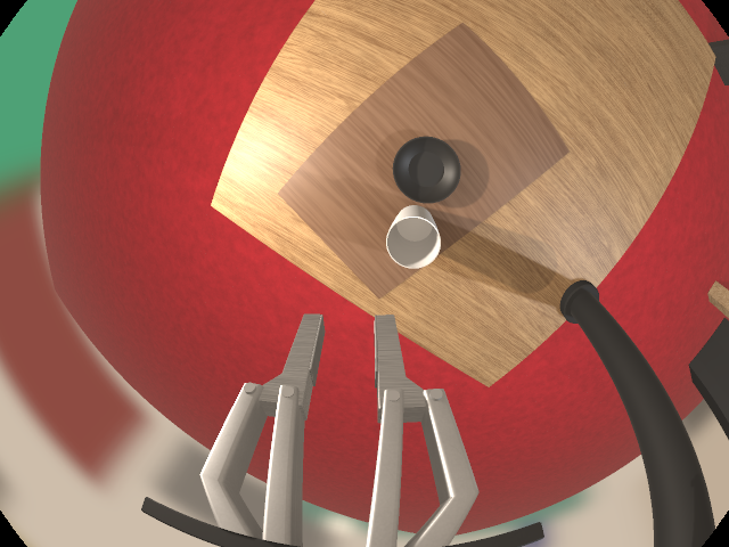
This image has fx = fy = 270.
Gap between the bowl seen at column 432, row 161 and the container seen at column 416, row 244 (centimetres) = 0.8
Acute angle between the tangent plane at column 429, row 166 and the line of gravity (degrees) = 90
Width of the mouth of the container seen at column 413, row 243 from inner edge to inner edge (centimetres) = 6.8
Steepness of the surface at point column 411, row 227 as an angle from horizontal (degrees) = 0
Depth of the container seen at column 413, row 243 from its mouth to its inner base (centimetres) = 10.1
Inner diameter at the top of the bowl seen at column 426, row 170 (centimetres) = 9.9
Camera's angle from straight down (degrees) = 27
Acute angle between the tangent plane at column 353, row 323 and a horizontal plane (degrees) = 0
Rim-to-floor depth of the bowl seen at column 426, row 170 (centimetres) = 2.3
